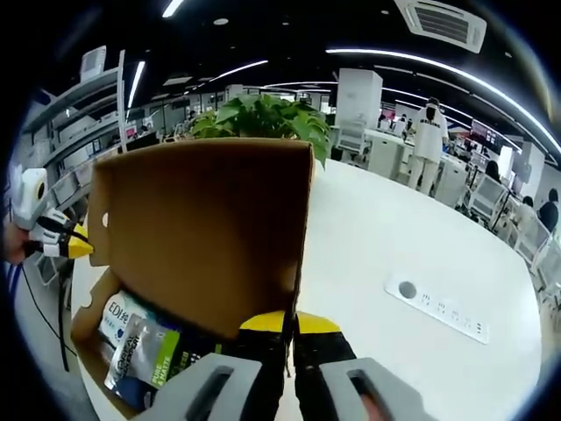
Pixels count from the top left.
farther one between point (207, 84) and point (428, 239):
Point (207, 84).
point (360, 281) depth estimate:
0.3 m.
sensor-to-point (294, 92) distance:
5.1 m.
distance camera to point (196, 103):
4.5 m.
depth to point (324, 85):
4.6 m.
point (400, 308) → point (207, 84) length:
7.0 m.
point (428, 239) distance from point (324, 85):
6.2 m.
